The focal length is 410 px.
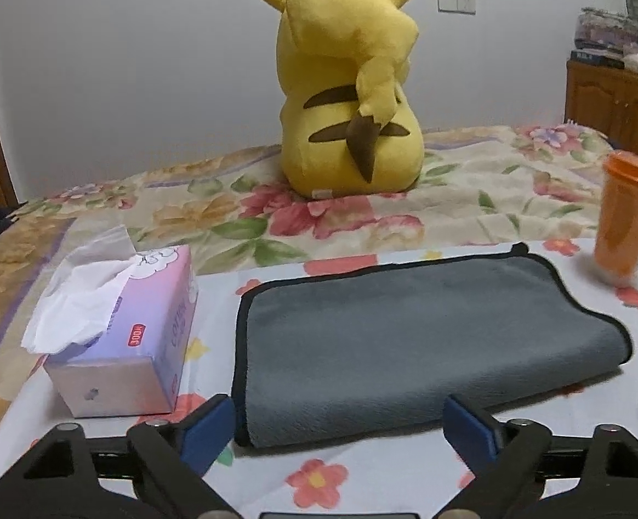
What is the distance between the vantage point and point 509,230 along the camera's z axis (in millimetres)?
511

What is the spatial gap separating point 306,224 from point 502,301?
0.29 metres

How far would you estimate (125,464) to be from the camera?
83 mm

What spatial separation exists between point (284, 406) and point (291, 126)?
0.51 m

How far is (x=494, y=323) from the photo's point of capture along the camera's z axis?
30.2 centimetres

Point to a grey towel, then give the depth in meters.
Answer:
[409, 344], 0.290 meters

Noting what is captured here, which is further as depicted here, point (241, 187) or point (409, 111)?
point (241, 187)

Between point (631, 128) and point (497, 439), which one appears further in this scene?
point (631, 128)

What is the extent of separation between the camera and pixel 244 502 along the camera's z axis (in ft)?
0.65

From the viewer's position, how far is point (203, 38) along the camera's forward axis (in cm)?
135.8

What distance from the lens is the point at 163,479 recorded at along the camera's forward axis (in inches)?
2.67

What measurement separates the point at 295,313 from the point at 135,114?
147.5 cm

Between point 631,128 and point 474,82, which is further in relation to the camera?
point 474,82

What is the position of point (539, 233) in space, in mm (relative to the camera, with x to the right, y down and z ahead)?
(298, -42, 499)

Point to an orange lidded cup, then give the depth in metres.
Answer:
(628, 218), 0.321 metres

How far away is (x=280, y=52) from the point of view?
62.0 cm

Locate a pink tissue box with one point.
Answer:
[130,327]

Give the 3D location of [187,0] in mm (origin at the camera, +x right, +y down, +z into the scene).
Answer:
(-508, -1002, 1272)

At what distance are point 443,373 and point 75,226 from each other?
0.64 m

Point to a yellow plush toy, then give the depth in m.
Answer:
(349, 91), 0.577 m

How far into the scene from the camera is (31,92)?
130.4 centimetres
